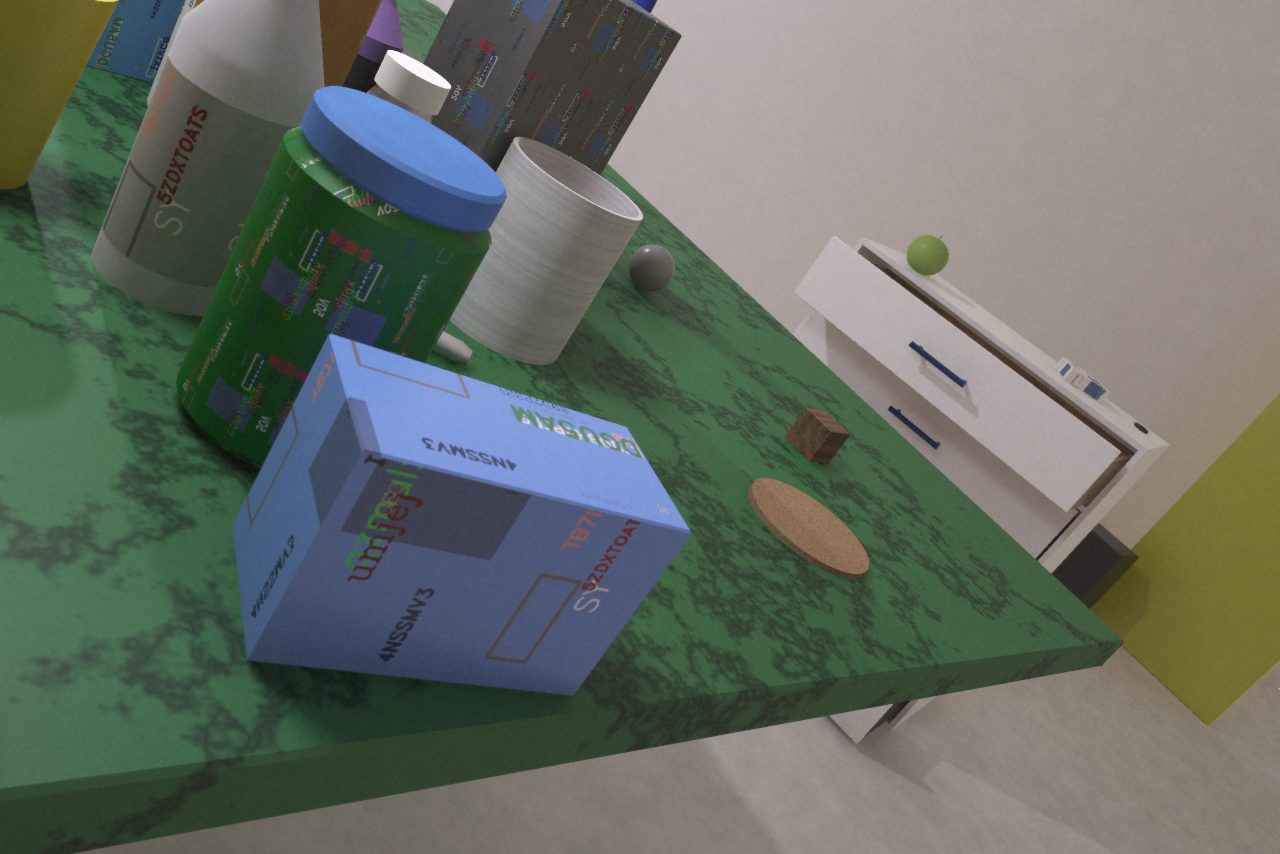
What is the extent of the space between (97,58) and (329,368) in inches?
16.78

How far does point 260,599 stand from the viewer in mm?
298

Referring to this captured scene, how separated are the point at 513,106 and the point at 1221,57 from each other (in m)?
2.98

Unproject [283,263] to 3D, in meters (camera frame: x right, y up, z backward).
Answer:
(-0.120, 0.055, -0.337)

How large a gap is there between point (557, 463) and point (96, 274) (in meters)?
0.24

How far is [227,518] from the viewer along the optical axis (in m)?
0.34

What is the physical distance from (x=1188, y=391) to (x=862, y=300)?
2.08 meters

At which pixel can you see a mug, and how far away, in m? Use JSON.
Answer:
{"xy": [544, 253], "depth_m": 0.559}

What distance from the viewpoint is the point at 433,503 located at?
28.5 centimetres

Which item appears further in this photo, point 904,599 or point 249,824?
point 249,824

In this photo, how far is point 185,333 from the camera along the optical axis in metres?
0.42

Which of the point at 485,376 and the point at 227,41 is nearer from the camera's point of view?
the point at 227,41

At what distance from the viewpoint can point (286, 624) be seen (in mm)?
291

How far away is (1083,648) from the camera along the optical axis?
73.7cm

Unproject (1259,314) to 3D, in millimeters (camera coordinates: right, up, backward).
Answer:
(1990, 361, -3222)

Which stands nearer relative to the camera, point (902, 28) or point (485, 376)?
point (485, 376)

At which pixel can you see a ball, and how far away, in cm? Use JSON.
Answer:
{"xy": [651, 267], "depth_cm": 84.7}

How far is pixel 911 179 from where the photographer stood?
295.0 cm

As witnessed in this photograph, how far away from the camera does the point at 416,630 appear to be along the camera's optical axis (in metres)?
0.31
